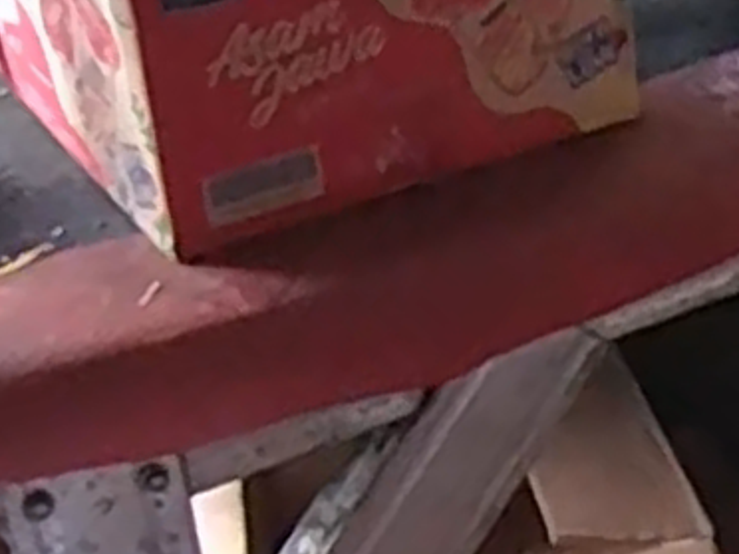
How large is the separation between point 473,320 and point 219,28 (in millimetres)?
156

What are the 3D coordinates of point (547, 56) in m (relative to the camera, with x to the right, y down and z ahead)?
(0.079, -0.098, 0.598)

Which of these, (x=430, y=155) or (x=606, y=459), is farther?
(x=606, y=459)

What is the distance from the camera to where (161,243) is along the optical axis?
568 mm

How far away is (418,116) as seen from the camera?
586mm

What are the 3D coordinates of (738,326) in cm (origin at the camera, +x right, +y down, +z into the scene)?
(36.7, 4.9, 136.0)

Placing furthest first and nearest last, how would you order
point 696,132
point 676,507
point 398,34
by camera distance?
point 676,507 → point 696,132 → point 398,34

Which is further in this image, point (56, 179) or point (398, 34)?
point (56, 179)

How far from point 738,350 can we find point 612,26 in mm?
827

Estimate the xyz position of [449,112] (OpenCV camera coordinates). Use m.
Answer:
(0.035, -0.072, 0.591)

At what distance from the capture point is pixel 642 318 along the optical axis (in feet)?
2.114

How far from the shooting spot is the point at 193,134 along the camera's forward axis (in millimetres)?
541

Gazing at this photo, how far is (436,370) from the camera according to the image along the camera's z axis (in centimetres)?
57.9

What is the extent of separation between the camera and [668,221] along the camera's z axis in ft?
1.919

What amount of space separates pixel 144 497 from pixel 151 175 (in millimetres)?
133

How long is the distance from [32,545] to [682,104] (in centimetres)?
35.0

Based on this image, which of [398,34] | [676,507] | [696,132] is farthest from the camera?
[676,507]

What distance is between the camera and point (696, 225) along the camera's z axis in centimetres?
59.2

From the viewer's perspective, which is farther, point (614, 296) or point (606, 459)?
point (606, 459)

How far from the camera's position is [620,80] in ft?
2.047

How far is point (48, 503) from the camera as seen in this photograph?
558mm

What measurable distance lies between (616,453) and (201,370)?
22.53 inches

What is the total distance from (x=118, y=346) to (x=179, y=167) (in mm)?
78
